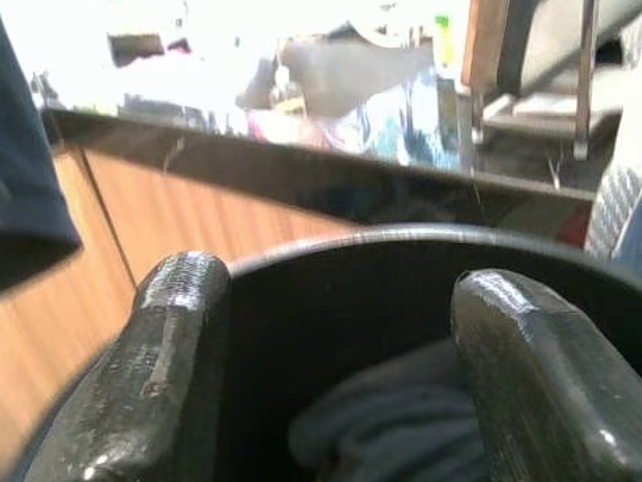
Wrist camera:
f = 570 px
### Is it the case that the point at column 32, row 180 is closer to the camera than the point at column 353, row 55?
yes

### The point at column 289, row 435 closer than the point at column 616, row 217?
yes

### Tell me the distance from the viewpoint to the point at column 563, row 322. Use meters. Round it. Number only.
0.08

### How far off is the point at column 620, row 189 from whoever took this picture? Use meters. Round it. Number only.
0.41

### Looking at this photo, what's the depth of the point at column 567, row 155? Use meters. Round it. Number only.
0.55

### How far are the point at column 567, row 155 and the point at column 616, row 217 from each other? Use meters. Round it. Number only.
0.15

